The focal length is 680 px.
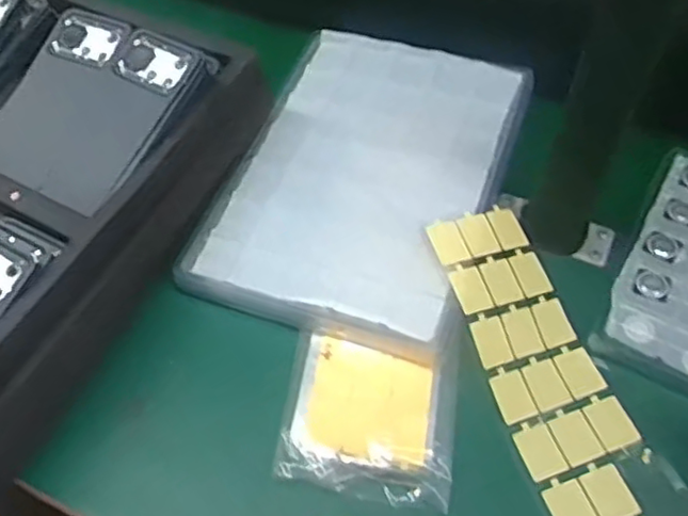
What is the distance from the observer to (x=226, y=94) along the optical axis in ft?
1.81

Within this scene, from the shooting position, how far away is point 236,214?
582mm

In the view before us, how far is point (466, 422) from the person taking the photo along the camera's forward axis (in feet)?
1.59

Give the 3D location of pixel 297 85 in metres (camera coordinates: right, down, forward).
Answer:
(-0.046, -0.169, 0.667)

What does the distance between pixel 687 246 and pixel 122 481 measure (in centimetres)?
48.7

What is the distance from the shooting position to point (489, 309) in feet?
1.70

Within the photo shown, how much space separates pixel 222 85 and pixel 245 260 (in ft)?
0.47

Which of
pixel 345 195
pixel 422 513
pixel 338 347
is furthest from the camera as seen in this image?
pixel 345 195

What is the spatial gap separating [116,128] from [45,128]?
6.5 cm

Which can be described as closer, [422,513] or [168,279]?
[422,513]

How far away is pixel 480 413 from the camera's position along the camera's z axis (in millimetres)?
489

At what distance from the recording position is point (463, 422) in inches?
19.10

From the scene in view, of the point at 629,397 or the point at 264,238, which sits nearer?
the point at 629,397

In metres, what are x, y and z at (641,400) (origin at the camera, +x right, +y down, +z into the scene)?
(0.217, 0.104, 0.502)

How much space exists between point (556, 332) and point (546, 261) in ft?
0.20

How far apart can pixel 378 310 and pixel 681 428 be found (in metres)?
0.23

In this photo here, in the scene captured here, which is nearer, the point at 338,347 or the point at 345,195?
the point at 338,347

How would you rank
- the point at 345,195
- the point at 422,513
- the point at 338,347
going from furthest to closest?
1. the point at 345,195
2. the point at 338,347
3. the point at 422,513

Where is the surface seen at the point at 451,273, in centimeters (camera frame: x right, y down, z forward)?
(8.2, 1.2, 52.5)

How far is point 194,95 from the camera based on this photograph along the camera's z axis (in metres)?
0.53

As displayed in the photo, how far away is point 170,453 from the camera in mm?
524

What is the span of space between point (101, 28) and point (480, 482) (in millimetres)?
464

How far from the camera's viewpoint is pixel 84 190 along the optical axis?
0.49 metres
